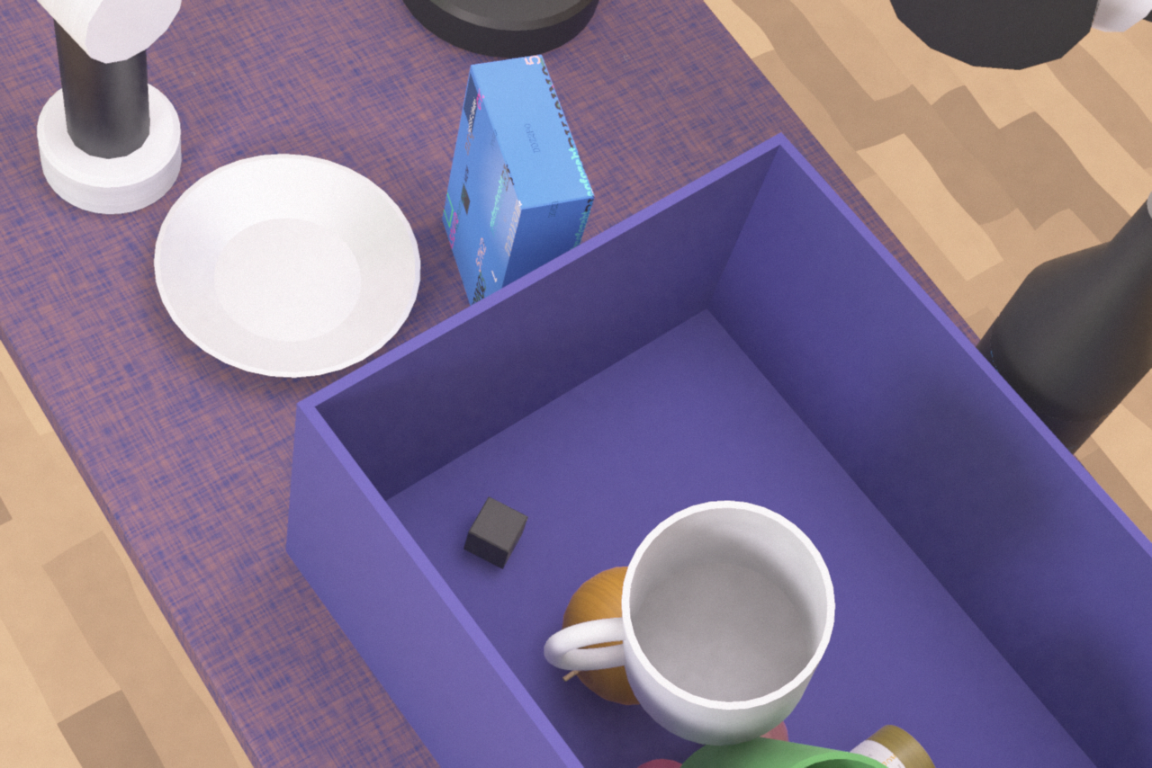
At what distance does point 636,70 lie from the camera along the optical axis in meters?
1.177

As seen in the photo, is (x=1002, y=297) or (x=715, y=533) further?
(x=1002, y=297)

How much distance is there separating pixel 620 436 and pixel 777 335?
0.107 meters

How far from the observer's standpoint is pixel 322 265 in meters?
1.063

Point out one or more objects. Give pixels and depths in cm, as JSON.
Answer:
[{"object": "plate", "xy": [287, 265], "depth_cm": 105.9}, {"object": "box", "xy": [513, 178], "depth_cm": 93.7}]

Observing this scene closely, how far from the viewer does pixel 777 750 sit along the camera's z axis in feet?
2.701

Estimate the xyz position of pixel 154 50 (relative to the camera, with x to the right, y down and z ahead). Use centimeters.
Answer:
(-25.9, -20.5, 112.1)

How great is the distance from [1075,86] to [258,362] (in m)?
1.472

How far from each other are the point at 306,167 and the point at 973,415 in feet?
1.362

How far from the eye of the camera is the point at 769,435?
1.059 m

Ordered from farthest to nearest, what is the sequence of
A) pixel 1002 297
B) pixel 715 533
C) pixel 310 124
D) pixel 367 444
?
pixel 1002 297 > pixel 310 124 > pixel 367 444 > pixel 715 533

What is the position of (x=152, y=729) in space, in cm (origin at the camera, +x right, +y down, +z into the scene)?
(-38.2, 31.2, 164.5)

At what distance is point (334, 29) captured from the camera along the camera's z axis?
1152mm

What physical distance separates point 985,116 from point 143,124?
1.356 metres

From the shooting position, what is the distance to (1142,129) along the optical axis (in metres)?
2.192

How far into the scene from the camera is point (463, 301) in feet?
3.516

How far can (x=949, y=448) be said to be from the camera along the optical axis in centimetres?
96.0
